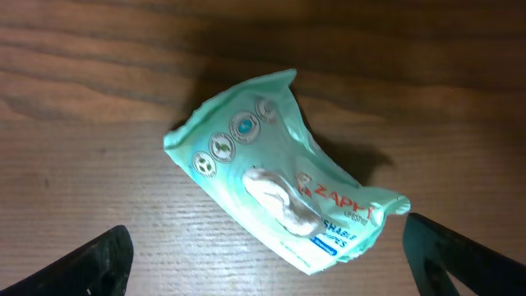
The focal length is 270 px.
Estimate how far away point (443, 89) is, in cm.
15.5
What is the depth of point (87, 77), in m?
0.143
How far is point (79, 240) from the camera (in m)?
0.159
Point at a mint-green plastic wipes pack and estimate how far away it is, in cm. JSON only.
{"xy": [243, 147], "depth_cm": 11.9}
